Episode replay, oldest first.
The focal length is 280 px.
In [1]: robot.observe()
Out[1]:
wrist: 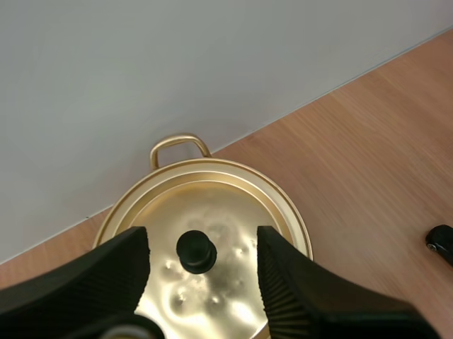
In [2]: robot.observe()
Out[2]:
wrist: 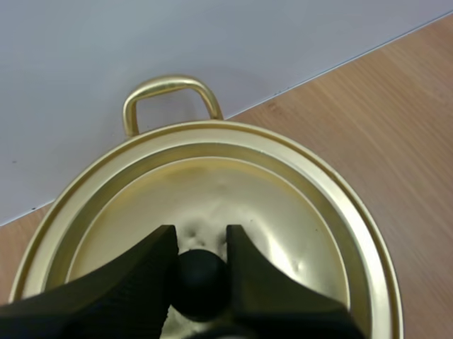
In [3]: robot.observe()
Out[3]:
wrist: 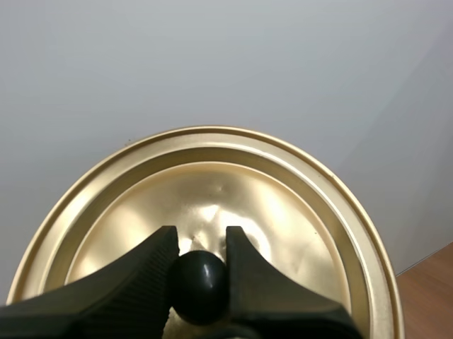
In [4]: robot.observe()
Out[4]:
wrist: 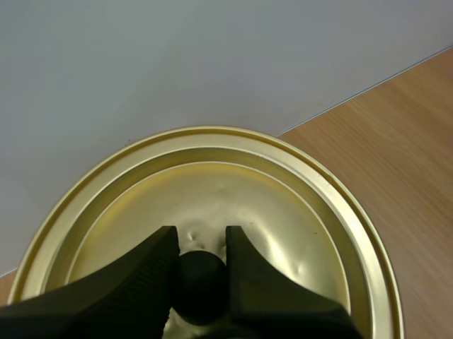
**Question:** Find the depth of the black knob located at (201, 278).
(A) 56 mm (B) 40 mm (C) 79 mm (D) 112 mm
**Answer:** D

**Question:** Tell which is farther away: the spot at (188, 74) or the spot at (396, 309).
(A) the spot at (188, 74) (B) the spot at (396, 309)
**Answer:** A

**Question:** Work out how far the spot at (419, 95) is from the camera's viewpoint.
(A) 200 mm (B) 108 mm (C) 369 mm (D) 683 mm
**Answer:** C

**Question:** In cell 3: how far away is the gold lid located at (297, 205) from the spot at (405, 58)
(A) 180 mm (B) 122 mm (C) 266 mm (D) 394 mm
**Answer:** D

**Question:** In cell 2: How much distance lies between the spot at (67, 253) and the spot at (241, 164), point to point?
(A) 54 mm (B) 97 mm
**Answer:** B

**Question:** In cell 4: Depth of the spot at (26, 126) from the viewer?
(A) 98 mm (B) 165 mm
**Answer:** B

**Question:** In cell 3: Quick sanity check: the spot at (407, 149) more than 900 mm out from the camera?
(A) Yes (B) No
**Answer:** B

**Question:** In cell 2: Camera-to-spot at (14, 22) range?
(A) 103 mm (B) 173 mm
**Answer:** A

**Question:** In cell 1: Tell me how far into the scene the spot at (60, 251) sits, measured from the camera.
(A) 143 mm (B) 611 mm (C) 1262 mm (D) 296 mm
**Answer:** D

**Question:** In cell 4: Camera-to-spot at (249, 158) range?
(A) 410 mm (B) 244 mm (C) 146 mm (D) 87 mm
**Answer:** C

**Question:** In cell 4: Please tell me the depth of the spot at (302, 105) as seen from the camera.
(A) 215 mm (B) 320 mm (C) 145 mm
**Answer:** B

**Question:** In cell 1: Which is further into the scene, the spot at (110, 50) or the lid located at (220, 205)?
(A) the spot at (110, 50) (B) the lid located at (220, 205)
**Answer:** B

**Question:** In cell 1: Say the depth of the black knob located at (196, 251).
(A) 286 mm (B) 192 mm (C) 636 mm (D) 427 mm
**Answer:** B

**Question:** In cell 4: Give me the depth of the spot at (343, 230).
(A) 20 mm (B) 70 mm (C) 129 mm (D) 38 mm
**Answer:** C

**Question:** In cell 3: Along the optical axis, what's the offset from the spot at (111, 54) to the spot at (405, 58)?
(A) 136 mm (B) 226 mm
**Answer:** A

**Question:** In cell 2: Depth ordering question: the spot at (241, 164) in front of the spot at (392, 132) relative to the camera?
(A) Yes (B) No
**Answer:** A

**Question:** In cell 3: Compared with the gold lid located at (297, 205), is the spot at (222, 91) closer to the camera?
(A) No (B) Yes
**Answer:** A

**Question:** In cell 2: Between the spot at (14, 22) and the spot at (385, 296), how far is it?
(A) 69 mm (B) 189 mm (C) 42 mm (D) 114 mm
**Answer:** B

